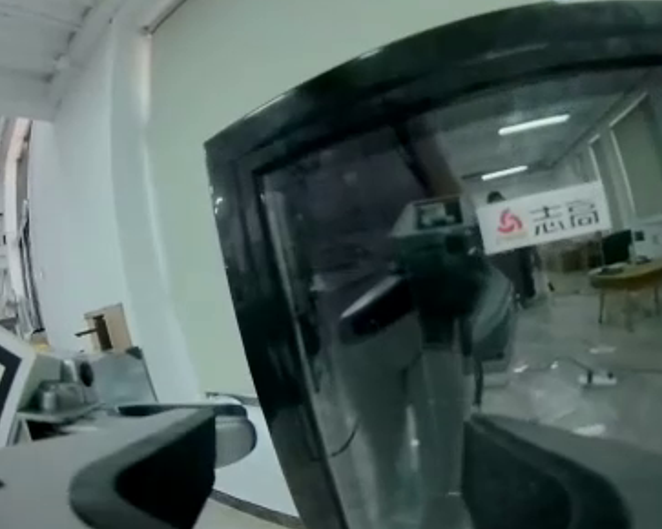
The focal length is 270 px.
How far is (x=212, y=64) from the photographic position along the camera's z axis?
3.311 feet

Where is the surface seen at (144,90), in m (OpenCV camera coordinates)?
(-1.029, -0.975, 1.228)

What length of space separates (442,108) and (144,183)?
4.903ft

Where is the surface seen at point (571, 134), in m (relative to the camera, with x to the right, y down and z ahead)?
(0.108, -0.060, 0.095)

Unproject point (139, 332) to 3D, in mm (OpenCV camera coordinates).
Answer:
(-847, 296, 1058)

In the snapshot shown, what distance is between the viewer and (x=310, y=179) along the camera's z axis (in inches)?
6.02

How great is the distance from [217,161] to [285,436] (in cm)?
19.1

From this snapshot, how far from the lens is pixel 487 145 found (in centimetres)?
11.2

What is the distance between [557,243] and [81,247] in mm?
1841

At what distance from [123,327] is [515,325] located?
1.450m

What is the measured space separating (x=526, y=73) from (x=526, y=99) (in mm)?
12

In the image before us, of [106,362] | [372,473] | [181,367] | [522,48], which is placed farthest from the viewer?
[181,367]

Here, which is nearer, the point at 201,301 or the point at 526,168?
the point at 526,168

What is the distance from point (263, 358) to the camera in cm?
16.8

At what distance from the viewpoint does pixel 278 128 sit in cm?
14.8

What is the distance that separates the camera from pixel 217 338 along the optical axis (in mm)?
1137

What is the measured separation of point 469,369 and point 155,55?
75.26 inches

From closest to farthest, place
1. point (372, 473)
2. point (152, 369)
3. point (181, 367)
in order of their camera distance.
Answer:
point (372, 473)
point (152, 369)
point (181, 367)

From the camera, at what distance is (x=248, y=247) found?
0.541ft

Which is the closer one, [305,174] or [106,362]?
[305,174]

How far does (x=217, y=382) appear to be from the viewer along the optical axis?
1182 mm

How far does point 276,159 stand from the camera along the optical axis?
0.501ft
